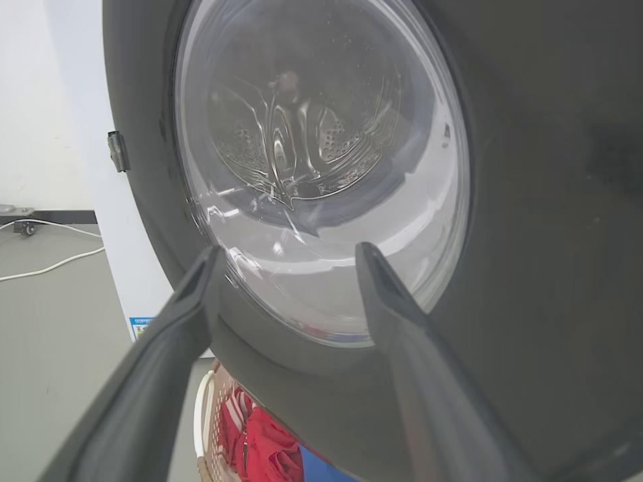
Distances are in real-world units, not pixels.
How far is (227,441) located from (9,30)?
1082mm

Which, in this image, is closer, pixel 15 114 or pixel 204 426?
pixel 204 426

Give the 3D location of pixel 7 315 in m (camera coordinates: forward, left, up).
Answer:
(0.714, 0.738, -0.177)

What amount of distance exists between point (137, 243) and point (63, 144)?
71.5cm

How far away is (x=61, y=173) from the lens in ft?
3.147

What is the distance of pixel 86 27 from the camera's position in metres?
0.327

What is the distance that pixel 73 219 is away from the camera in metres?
1.049

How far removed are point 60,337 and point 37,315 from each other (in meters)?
0.112

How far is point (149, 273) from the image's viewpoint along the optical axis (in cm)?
51.4

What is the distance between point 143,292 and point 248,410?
0.256m

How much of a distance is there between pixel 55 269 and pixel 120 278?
54.8cm

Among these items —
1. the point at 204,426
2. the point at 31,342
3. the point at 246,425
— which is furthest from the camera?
the point at 31,342

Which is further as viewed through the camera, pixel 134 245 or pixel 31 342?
pixel 31 342

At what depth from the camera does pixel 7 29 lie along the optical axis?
0.729m

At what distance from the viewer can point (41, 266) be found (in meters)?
0.868

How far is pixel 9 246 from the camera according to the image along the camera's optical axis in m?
0.926

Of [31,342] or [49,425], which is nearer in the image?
[49,425]

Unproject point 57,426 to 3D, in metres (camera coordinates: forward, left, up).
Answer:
(0.532, 0.454, -0.322)

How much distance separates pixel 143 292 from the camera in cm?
53.4

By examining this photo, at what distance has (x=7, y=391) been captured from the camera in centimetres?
56.9

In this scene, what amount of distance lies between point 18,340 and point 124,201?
522mm

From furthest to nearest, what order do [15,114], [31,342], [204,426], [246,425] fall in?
[15,114], [31,342], [246,425], [204,426]

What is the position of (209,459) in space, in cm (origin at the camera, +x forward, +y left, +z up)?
(39.6, 13.8, -26.9)
